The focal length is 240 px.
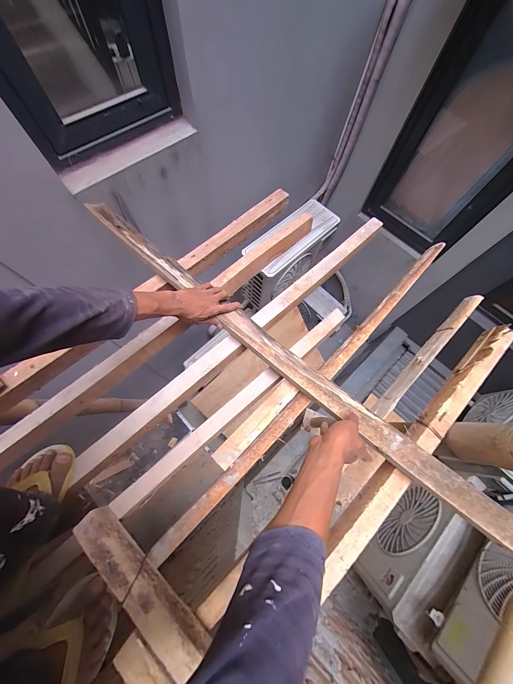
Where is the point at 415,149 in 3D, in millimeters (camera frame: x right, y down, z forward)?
(991, -1203, 1505)

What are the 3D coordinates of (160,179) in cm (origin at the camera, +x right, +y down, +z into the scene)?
(-36.4, -61.2, 91.1)

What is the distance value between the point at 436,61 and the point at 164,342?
6.120ft

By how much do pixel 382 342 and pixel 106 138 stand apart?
2.377 meters

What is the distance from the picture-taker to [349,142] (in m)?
1.571

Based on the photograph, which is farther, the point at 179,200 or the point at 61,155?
the point at 179,200

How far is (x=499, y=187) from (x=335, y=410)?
169.0 cm

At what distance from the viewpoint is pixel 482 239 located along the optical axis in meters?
1.429

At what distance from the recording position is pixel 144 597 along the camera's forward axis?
338 millimetres

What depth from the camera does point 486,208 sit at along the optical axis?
4.407ft

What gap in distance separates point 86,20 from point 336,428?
1.727 meters

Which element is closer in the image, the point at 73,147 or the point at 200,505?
the point at 200,505

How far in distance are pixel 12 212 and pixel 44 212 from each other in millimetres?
68

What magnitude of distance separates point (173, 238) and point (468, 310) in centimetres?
125.9

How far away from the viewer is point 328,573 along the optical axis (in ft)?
1.322

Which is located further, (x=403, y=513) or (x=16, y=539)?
(x=403, y=513)

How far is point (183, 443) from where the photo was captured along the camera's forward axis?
1.571 ft

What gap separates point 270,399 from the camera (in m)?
0.500

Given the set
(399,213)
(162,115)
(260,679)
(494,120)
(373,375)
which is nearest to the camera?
(260,679)

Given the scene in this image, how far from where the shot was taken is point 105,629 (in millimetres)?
351

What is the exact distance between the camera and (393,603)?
106.0cm

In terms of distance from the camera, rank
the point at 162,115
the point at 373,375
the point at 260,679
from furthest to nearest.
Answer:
the point at 373,375, the point at 162,115, the point at 260,679

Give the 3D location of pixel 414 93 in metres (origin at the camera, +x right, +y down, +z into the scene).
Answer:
(0.840, -1.323, 1.283)
